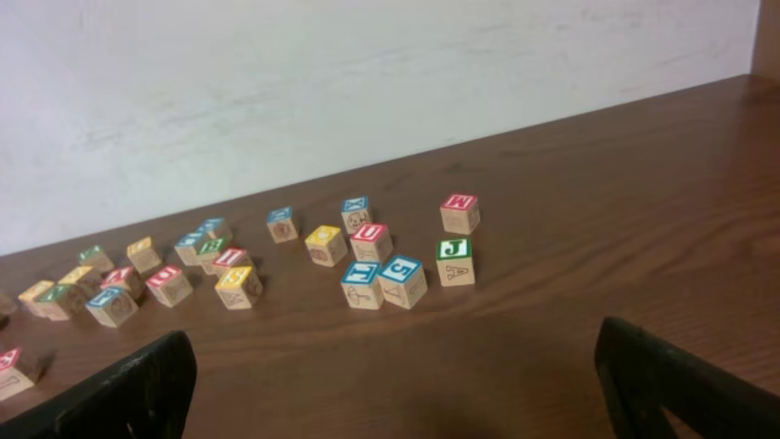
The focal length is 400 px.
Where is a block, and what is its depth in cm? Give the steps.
Position in the image: (402, 274)
Endpoints: (392, 303), (414, 259)
Size in the image = sqrt((414 - 392)^2 + (303 - 259)^2) = 49 px
Physical size: about 4.3 cm
Depth = focal length * physical size / size in the image = 400 * 4.3 / 49 = 35.1 cm
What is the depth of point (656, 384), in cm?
7.4
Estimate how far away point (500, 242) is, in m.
0.39
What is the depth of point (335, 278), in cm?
40.1
